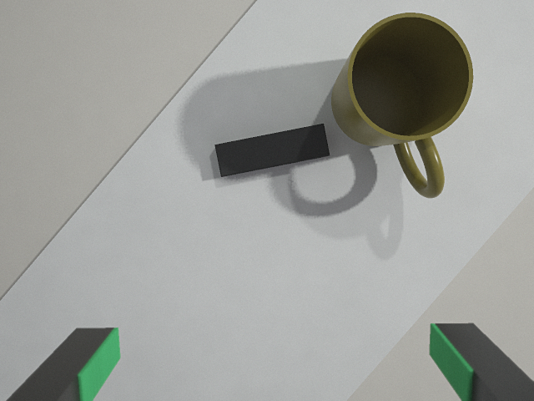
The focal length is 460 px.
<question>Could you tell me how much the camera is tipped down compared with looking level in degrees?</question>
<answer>88°.</answer>
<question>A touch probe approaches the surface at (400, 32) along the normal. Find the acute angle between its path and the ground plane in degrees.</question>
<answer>2°.</answer>
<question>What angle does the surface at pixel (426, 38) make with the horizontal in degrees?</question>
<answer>88°.</answer>
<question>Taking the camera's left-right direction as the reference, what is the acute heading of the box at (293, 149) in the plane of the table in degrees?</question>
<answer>11°.</answer>
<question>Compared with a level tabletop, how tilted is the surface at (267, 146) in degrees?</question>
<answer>0°.</answer>
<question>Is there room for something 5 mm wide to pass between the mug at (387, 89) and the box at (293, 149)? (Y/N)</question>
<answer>Y.</answer>
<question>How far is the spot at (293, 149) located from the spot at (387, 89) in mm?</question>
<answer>80 mm.</answer>
